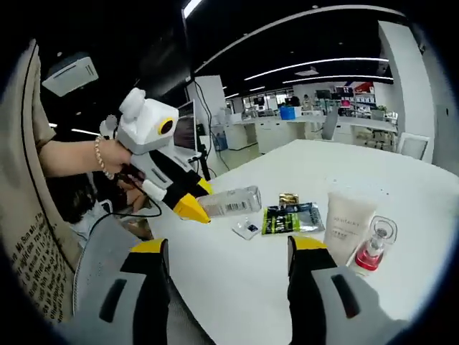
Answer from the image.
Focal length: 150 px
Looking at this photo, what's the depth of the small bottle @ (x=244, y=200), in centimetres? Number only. 17.6
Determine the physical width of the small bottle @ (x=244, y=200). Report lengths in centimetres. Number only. 3.0
